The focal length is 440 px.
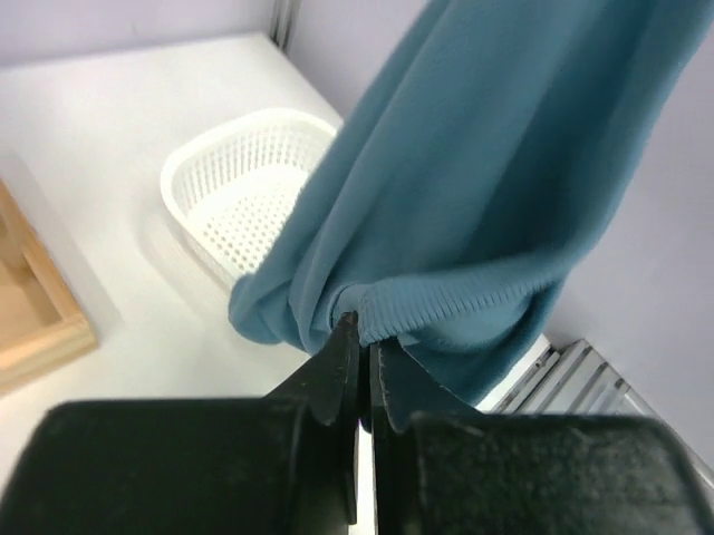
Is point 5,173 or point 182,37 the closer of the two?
point 5,173

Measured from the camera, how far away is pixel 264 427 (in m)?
0.03

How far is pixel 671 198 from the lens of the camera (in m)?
0.47

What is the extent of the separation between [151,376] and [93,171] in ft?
0.88

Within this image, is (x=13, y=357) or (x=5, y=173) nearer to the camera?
(x=13, y=357)

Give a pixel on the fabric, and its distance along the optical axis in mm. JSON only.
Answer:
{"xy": [480, 167], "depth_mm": 147}

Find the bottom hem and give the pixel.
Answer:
(446, 307)

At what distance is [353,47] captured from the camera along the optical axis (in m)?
0.70

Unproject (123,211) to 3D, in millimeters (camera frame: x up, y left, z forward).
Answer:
(66, 276, 499)

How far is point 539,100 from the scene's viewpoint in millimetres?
135

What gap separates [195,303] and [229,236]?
0.310 feet

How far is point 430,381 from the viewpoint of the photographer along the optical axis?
88 millimetres

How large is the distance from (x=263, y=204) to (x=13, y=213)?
0.26 metres

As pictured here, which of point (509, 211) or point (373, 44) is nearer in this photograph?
point (509, 211)

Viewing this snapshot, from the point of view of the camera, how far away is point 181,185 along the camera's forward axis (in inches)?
18.35

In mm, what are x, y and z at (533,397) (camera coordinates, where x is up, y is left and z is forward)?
(-164, -216, 548)

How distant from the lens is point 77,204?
0.48m

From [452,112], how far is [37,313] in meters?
0.44

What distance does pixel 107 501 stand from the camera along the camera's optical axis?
30mm
